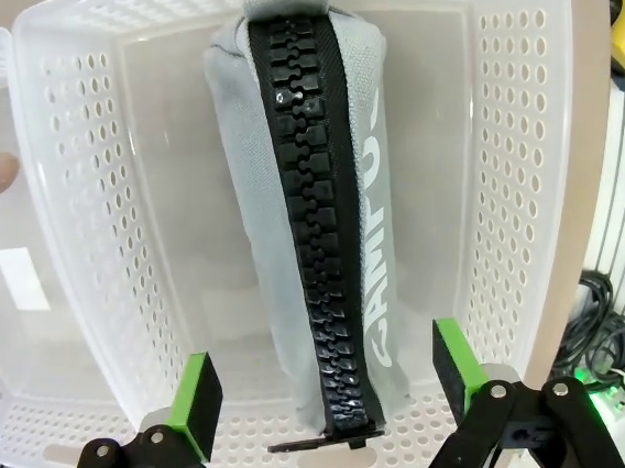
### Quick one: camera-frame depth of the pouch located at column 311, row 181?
0.114 meters.

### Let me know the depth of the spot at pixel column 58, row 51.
0.131 meters.

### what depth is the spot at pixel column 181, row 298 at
0.243 meters.

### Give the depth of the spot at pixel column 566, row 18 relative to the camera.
0.114 meters.

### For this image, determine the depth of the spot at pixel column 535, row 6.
0.125 meters.

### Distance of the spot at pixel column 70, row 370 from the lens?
0.269 meters.

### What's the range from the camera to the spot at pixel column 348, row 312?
0.130 meters.

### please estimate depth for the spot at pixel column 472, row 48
0.183 meters.

